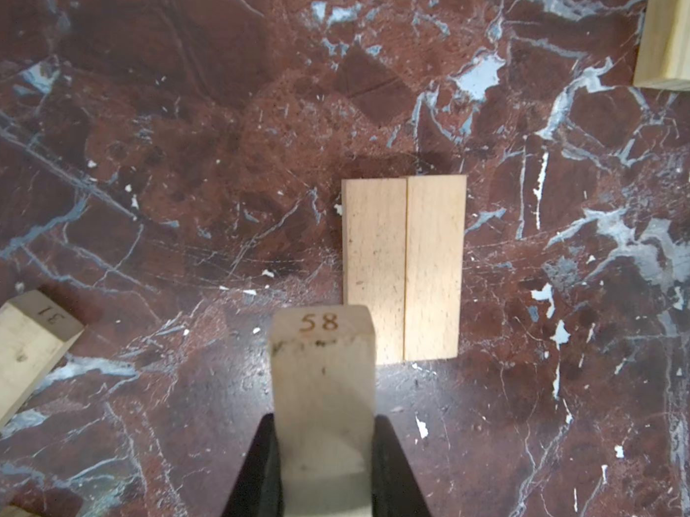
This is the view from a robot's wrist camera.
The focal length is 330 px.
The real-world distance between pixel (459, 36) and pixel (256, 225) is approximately 11.3 cm.
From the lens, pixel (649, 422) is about 19.4 cm away.
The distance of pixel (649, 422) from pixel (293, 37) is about 26.2 cm.
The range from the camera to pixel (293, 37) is 12.9 cm.
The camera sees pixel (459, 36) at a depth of 13.7 cm.
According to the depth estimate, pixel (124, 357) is 14.9 cm from the camera.
